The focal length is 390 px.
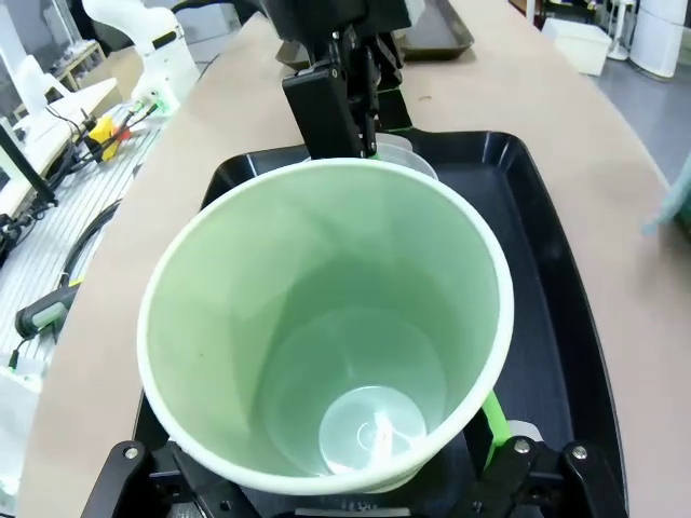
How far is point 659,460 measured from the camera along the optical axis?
0.170 meters

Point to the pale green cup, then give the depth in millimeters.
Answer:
(325, 325), 161 millimeters

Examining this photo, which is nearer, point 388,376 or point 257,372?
point 257,372

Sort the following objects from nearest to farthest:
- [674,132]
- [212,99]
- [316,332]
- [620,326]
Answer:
1. [316,332]
2. [620,326]
3. [212,99]
4. [674,132]

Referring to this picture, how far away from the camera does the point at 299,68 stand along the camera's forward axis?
505mm

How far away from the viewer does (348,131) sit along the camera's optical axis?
0.197 m

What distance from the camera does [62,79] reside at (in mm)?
2232

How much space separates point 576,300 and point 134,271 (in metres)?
0.365

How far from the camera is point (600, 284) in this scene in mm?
253

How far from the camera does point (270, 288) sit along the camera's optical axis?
0.137 m

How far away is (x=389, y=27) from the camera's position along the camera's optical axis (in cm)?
18.3

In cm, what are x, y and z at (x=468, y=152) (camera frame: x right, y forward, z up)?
(10.8, 34.1, 10.7)

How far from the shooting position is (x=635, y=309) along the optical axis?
0.771 feet

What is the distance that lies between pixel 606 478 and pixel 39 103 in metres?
1.182

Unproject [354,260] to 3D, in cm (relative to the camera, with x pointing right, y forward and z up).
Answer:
(0.1, 14.3, 0.3)

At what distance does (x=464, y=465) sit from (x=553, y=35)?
2735 millimetres

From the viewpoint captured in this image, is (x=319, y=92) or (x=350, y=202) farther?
(x=319, y=92)

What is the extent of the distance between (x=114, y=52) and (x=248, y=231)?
11.759 feet
